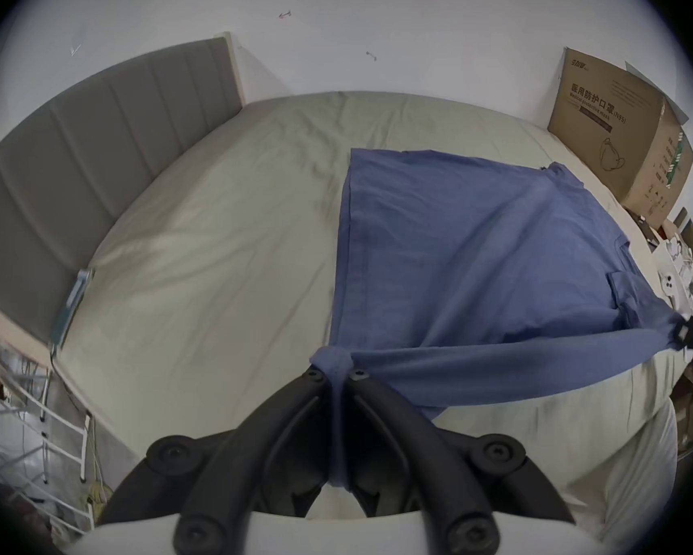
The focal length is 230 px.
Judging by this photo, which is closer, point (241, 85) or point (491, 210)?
point (491, 210)

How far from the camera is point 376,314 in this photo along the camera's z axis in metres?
0.191

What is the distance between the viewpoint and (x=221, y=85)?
572 millimetres

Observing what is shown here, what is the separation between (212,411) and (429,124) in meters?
0.709

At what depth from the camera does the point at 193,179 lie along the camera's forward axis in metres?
0.382

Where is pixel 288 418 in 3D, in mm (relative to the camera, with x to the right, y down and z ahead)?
(-18, 46, 65)

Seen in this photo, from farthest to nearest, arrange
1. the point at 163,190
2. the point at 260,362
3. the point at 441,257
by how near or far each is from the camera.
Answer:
the point at 163,190 > the point at 441,257 > the point at 260,362

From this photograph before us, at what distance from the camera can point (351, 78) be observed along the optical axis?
2.357 ft

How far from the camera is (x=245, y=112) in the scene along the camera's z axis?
68.9cm

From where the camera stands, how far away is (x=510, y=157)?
1.360 feet

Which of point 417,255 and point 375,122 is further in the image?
point 375,122

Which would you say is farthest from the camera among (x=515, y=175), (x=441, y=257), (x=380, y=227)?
(x=515, y=175)

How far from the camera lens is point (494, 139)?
0.472 m

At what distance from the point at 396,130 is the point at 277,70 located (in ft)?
2.326

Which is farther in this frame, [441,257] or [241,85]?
[241,85]

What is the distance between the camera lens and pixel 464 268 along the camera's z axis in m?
0.208

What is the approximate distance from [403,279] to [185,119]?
0.767 m

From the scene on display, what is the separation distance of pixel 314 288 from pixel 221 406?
5.60 inches

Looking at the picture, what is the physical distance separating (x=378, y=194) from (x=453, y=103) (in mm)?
825

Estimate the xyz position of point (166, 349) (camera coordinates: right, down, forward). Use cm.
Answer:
(-18.6, 7.8, 18.4)

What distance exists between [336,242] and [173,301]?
20.8cm

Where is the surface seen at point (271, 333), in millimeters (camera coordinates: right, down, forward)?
(-68, 52, 199)

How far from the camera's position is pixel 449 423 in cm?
15.0
